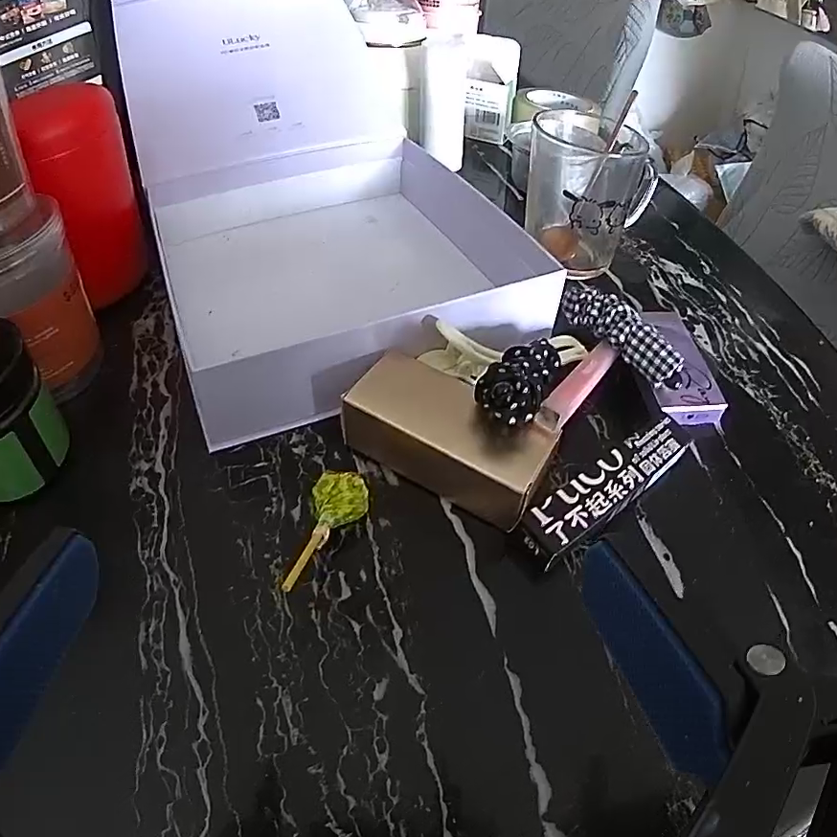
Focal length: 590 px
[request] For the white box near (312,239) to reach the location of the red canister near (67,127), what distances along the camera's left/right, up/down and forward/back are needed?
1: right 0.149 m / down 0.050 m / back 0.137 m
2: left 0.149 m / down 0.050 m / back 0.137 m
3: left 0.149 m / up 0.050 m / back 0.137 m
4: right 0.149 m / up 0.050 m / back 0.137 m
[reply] 3
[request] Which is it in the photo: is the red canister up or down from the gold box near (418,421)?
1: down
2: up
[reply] 2
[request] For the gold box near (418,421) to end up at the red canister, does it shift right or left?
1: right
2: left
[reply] 2
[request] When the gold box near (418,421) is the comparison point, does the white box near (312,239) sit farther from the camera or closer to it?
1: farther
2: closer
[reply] 1
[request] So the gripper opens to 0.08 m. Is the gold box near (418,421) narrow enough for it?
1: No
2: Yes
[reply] 2
